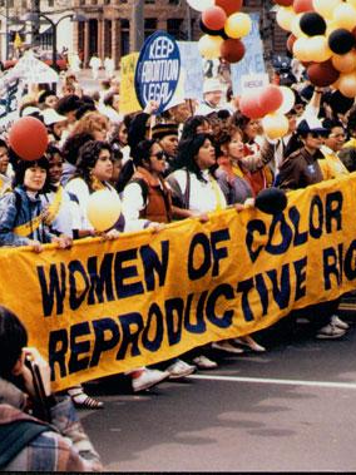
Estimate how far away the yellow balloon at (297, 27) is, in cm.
1790.3
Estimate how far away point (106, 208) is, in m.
14.287
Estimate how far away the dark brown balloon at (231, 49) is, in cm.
2131.1
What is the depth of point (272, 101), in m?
18.424
